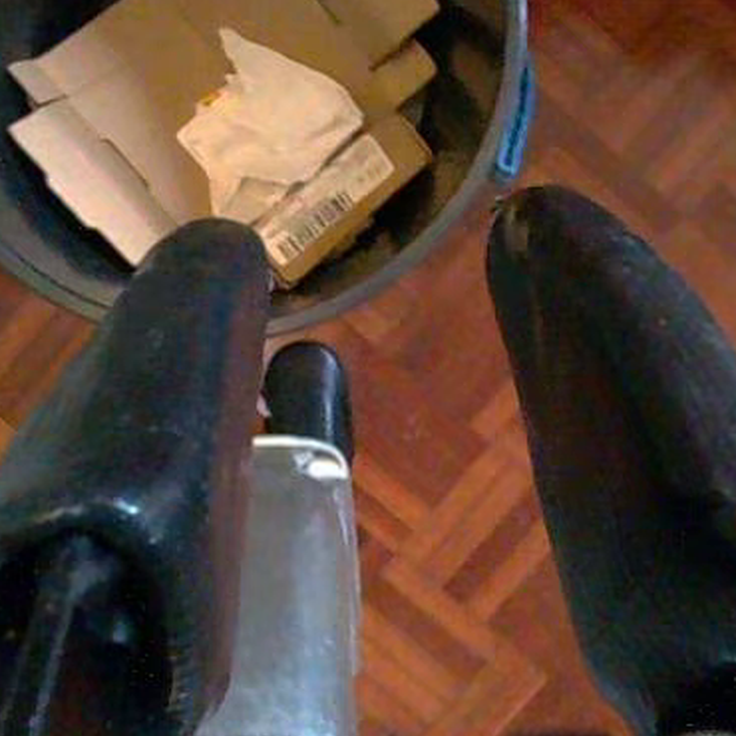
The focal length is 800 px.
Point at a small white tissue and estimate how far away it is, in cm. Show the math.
Pixel: (281, 118)
Edges: (197, 108), (318, 168)
Apparent size = sqrt((318 - 197)^2 + (168 - 108)^2) = 135 px
Real size: about 8.5 cm
Depth = focal length * real size / apparent size = 800 * 8.5 / 135 = 50.4 cm
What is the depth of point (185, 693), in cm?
6.6
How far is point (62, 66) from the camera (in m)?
0.469
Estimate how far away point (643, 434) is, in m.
0.061
